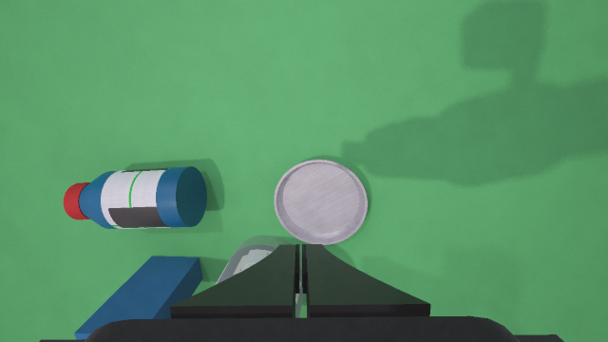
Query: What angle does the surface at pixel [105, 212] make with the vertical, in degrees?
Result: 89°
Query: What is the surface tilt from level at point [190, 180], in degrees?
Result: 90°
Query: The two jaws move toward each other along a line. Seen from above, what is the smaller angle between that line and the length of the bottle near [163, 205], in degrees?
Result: 6°
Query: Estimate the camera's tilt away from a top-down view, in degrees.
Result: 20°
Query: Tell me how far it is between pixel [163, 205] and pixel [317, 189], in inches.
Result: 4.4 inches
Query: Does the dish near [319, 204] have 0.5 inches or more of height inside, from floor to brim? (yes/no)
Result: no
